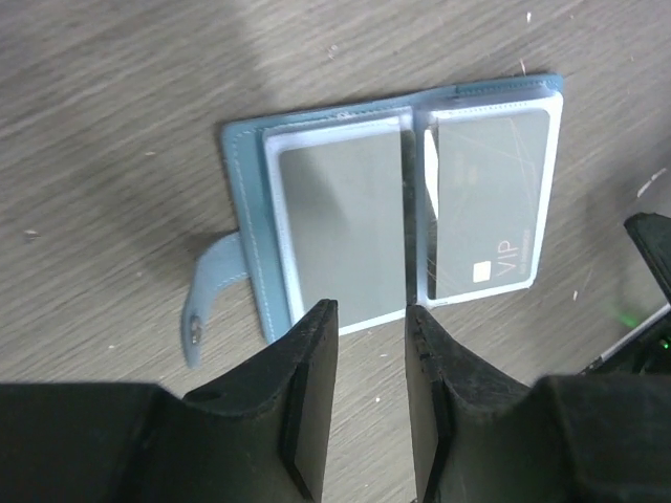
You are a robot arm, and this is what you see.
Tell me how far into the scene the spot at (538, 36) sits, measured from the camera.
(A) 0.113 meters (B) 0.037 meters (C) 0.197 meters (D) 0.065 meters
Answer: C
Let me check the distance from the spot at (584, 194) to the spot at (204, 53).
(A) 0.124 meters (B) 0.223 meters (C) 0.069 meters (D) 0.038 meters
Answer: B
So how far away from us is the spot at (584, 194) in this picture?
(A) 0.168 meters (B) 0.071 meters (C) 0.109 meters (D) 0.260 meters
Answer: D
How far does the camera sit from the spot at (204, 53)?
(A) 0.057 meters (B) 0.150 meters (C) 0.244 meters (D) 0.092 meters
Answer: B
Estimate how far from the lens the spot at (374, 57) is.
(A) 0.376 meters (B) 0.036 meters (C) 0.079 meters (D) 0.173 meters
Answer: D
